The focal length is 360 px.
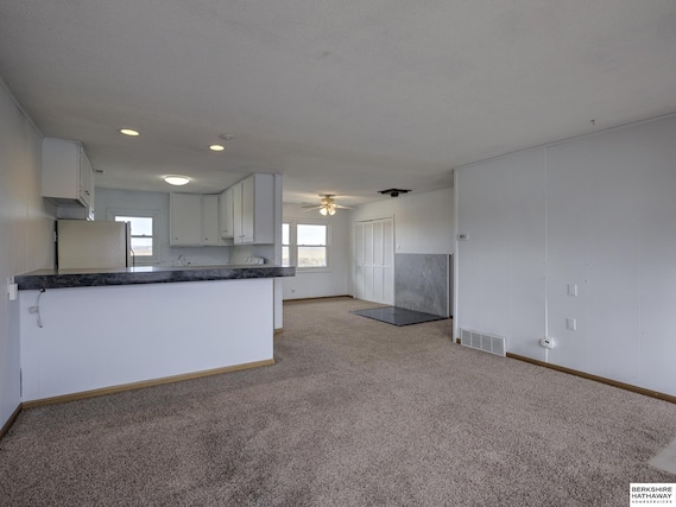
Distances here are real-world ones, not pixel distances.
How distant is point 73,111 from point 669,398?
5617 mm

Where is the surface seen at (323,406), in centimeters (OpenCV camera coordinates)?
(-12, 126, 293)

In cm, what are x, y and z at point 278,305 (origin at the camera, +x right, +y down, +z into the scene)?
(-91, 81, 550)

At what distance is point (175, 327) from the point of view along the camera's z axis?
11.5 ft

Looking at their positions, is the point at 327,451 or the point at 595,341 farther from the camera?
the point at 595,341

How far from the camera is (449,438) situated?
2421mm

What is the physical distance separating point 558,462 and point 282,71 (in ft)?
9.81

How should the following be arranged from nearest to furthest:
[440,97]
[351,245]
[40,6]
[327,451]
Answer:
[40,6], [327,451], [440,97], [351,245]

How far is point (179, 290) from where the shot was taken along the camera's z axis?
3490 millimetres

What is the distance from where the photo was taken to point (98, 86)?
253 cm

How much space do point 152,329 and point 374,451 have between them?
2350mm

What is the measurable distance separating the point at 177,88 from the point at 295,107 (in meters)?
0.87

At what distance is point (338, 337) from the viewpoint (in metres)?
5.24

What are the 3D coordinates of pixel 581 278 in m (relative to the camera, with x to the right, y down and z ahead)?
(2.51, 0.26, 3.64)

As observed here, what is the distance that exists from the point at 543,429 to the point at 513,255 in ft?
7.28

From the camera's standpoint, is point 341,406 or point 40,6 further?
point 341,406

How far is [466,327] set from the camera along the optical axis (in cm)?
488

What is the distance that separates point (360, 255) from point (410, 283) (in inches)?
78.1

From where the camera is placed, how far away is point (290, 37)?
6.34ft

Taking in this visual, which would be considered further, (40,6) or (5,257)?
(5,257)

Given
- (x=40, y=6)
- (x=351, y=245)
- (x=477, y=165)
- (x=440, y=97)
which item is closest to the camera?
(x=40, y=6)

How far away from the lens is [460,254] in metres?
4.95

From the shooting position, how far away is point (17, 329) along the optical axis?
2812 mm
